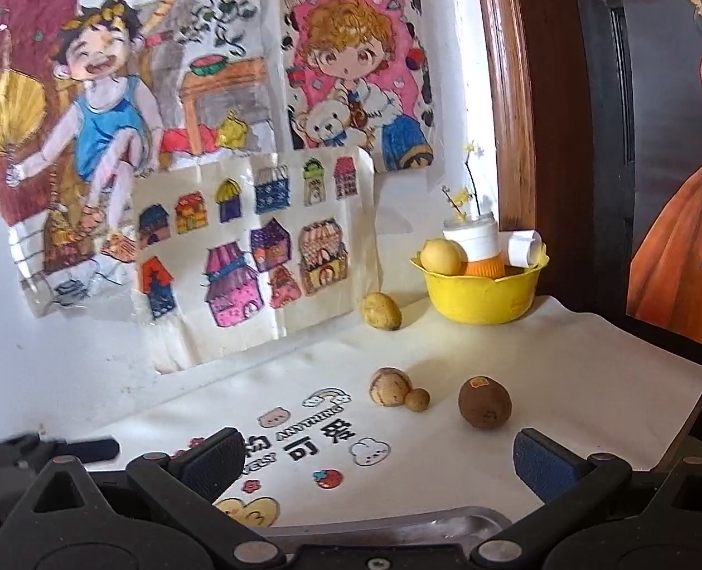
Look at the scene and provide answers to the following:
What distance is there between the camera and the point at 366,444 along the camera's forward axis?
421 mm

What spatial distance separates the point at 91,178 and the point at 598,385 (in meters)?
0.670

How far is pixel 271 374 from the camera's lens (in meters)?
0.577

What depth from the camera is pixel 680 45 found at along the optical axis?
470 mm

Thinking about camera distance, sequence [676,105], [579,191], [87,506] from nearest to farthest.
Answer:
[87,506], [676,105], [579,191]

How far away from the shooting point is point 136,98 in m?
0.430

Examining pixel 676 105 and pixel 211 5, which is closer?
pixel 211 5

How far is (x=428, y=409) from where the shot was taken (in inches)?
18.07

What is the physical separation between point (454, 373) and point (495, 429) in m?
0.122

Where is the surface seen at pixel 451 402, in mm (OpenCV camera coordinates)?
(118, 136, 468)

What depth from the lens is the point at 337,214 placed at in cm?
61.9

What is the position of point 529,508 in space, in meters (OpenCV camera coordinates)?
(0.154, 0.192, 0.300)

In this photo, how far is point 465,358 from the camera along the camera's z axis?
0.550m

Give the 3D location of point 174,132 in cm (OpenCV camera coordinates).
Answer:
(-22.4, -19.7, 47.2)

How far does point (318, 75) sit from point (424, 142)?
0.716 feet

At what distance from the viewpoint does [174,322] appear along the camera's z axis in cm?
52.5

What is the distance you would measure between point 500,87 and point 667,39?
0.354 meters

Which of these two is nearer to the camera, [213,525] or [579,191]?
[213,525]

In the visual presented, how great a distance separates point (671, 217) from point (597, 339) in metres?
0.325

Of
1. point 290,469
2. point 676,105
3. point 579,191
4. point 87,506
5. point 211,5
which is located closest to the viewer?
point 87,506

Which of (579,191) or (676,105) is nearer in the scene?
(676,105)

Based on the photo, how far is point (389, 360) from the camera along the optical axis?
57.5 cm

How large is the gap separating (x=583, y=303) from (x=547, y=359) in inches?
15.24
